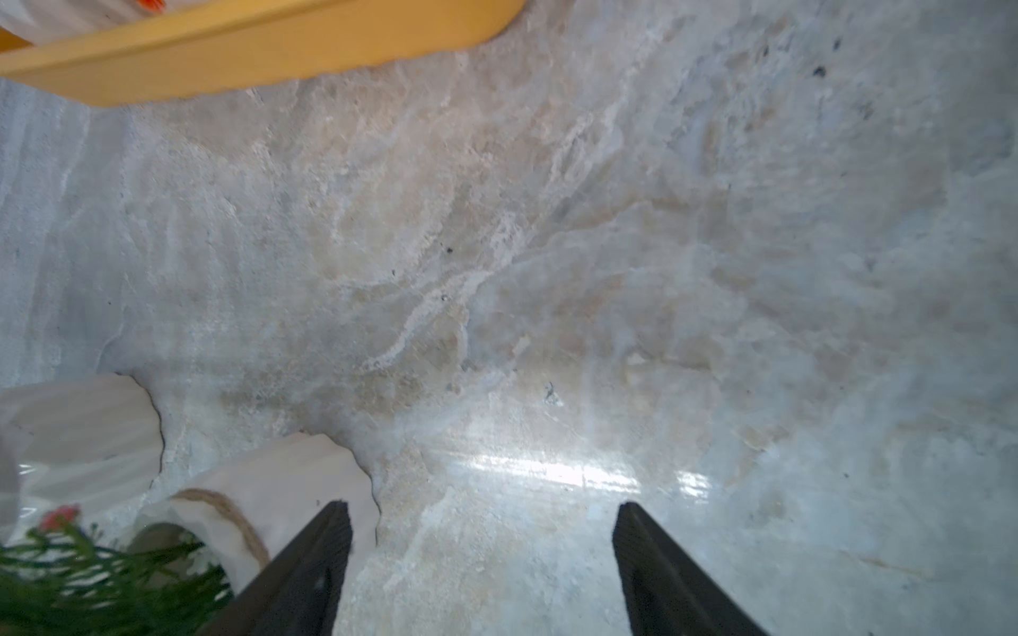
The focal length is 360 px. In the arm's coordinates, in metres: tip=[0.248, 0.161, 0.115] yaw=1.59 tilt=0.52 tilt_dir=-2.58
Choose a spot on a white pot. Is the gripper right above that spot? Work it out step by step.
White pot: pixel (270, 488)
Where the gripper would land: (545, 411)
Error right in the picture ≈ -0.139 m
Error up in the picture ≈ -0.037 m
Picture right, in the arm's axes = (cos(yaw), sin(yaw)) = (cos(1.59), sin(1.59)) = (-0.019, 1.000)
Picture up, in the arm's axes = (-sin(yaw), cos(yaw)) = (-1.000, -0.019)
Move = error right × picture right + error up × picture up = -0.139 × (-0.019, 1.000) + (-0.037) × (-1.000, -0.019) = (0.040, -0.138) m
Goal = tip + move = (0.248, 0.161) + (0.040, -0.138) = (0.288, 0.023) m
Length of the move = √(0.040² + (-0.138)²) = 0.144 m
Lined up (within 0.02 m)? 0.144 ≥ 0.02, so no
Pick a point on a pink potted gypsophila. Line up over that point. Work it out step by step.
Pink potted gypsophila: pixel (139, 588)
Where the gripper would land: (545, 411)
Error right in the picture ≈ -0.174 m
Error up in the picture ≈ -0.070 m
Picture right, in the arm's axes = (cos(yaw), sin(yaw)) = (cos(1.59), sin(1.59)) = (-0.019, 1.000)
Picture up, in the arm's axes = (-sin(yaw), cos(yaw)) = (-1.000, -0.019)
Move = error right × picture right + error up × picture up = -0.174 × (-0.019, 1.000) + (-0.070) × (-1.000, -0.019) = (0.073, -0.173) m
Goal = tip + move = (0.248, 0.161) + (0.073, -0.173) = (0.321, -0.012) m
Length of the move = √(0.073² + (-0.173)²) = 0.188 m
Lined up to begin with (within 0.02 m)? 0.188 ≥ 0.02, so no
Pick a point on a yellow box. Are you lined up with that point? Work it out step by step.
Yellow box: pixel (224, 45)
Where the gripper would land: (545, 411)
Error right in the picture ≈ -0.150 m
Error up in the picture ≈ 0.173 m
Picture right, in the arm's axes = (cos(yaw), sin(yaw)) = (cos(1.59), sin(1.59)) = (-0.019, 1.000)
Picture up, in the arm's axes = (-sin(yaw), cos(yaw)) = (-1.000, -0.019)
Move = error right × picture right + error up × picture up = -0.150 × (-0.019, 1.000) + 0.173 × (-1.000, -0.019) = (-0.170, -0.153) m
Goal = tip + move = (0.248, 0.161) + (-0.170, -0.153) = (0.078, 0.008) m
Length of the move = √((-0.170)² + (-0.153)²) = 0.229 m
Lined up (within 0.02 m)? 0.229 ≥ 0.02, so no
